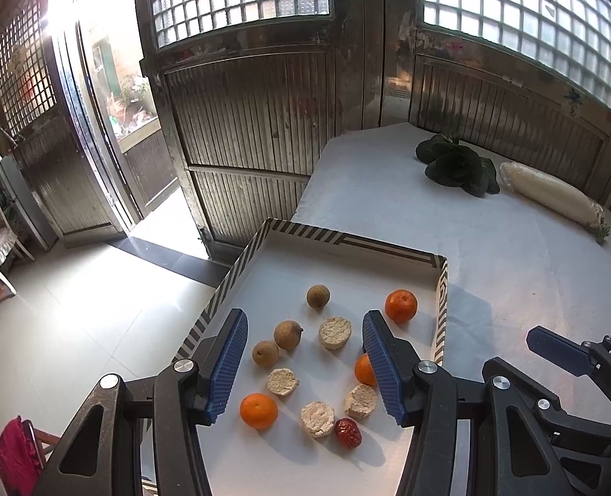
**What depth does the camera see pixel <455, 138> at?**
Roughly 45.3 centimetres

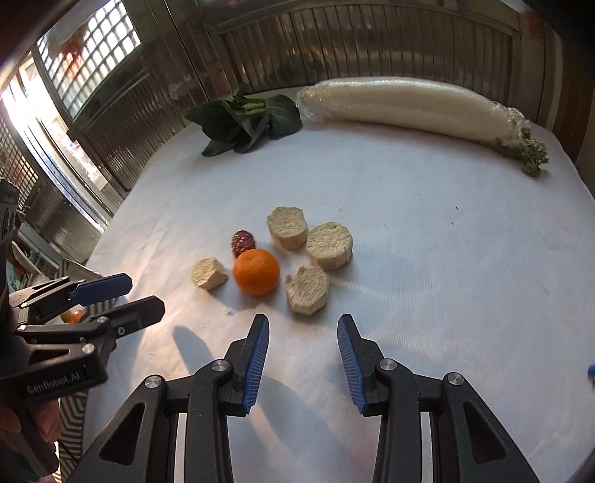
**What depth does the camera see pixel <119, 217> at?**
Roughly 30.0 centimetres

